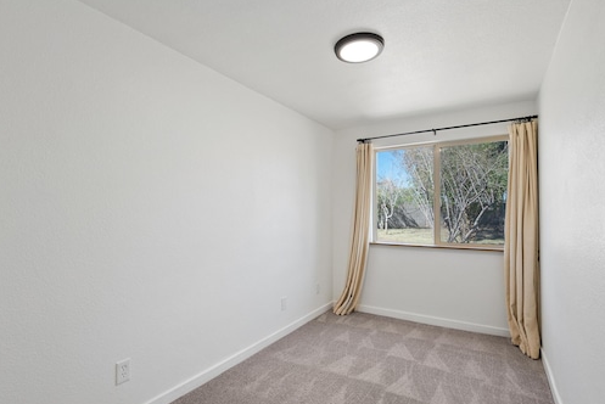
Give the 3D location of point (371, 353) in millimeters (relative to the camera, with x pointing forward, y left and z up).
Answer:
(2864, -616, -1358)

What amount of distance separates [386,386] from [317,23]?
97.0 inches

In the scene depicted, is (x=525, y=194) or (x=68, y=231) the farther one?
(x=525, y=194)

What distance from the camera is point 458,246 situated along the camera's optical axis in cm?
360

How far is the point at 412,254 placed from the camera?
380 cm

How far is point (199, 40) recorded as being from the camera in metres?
2.13

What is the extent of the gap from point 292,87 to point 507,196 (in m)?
2.40

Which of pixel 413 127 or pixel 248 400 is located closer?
pixel 248 400

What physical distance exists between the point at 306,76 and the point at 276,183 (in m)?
1.06

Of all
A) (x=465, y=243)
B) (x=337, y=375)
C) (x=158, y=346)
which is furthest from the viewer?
(x=465, y=243)

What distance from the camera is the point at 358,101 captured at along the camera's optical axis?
3.26 metres

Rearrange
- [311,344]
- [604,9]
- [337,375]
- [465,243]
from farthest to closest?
1. [465,243]
2. [311,344]
3. [337,375]
4. [604,9]

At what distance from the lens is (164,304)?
2.11m

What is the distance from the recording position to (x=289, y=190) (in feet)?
11.3

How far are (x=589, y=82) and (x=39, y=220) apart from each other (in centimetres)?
255

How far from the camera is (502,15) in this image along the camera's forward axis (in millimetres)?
1877

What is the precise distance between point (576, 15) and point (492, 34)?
1.52 ft

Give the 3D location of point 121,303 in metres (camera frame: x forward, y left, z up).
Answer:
(1.87, 1.06, -0.60)

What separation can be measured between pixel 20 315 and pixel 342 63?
242 cm

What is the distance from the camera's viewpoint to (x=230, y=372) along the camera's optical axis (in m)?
2.49

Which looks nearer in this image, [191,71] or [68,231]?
[68,231]

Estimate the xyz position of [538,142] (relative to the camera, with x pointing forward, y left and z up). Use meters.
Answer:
(3.07, -2.18, 0.54)

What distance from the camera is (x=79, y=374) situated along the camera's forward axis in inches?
65.1
